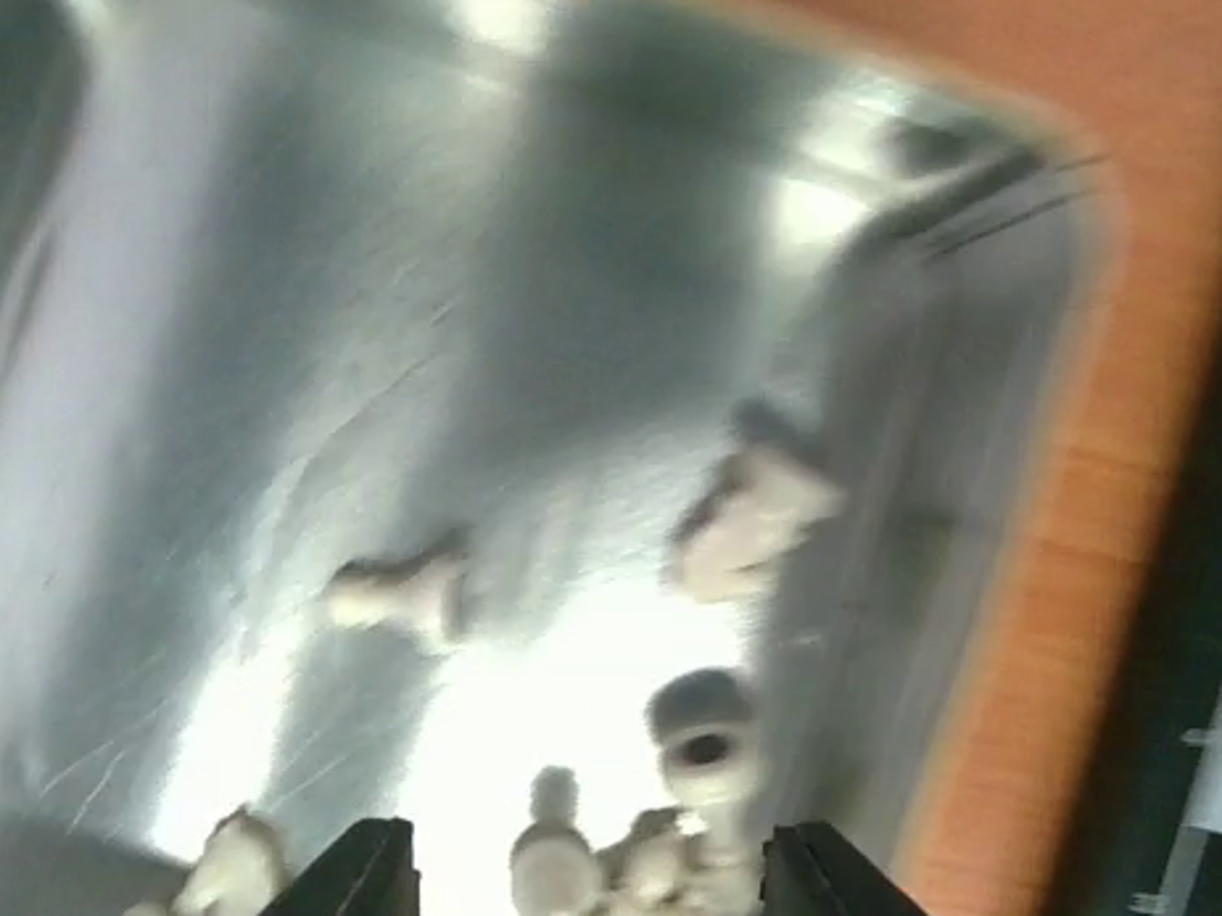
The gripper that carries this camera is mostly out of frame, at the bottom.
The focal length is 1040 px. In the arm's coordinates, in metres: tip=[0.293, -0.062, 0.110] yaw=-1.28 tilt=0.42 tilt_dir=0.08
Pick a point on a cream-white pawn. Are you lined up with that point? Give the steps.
Cream-white pawn: pixel (415, 597)
Going straight down, the gripper lands at: (546, 685)
Gap right in the picture ~ -0.023 m
Gap up in the picture ~ 0.016 m
Picture right, in the arm's axes = (cos(yaw), sin(yaw)) = (cos(-1.28), sin(-1.28)) = (0.287, -0.958)
Picture up, in the arm's axes = (-sin(yaw), cos(yaw)) = (0.958, 0.287)
Move = gap right * picture right + gap up * picture up = -0.023 * (0.287, -0.958) + 0.016 * (0.958, 0.287) = (0.009, 0.027) m
Goal = tip + move = (0.293, -0.062) + (0.009, 0.027) = (0.302, -0.035) m
Distance to move = sqrt(0.009**2 + 0.027**2) = 0.028 m
Lined up (within 0.02 m)? 0.028 >= 0.02, so no
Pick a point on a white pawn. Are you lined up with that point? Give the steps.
White pawn: pixel (238, 875)
Going straight down, the gripper lands at: (546, 685)
Gap right in the picture ~ -0.054 m
Gap up in the picture ~ -0.031 m
Picture right, in the arm's axes = (cos(yaw), sin(yaw)) = (cos(-1.28), sin(-1.28)) = (0.287, -0.958)
Picture up, in the arm's axes = (-sin(yaw), cos(yaw)) = (0.958, 0.287)
Move = gap right * picture right + gap up * picture up = -0.054 * (0.287, -0.958) + (-0.031) * (0.958, 0.287) = (-0.045, 0.043) m
Goal = tip + move = (0.293, -0.062) + (-0.045, 0.043) = (0.248, -0.019) m
Distance to move = sqrt((-0.045)**2 + 0.043**2) = 0.062 m
Lined up (within 0.02 m)? 0.062 >= 0.02, so no
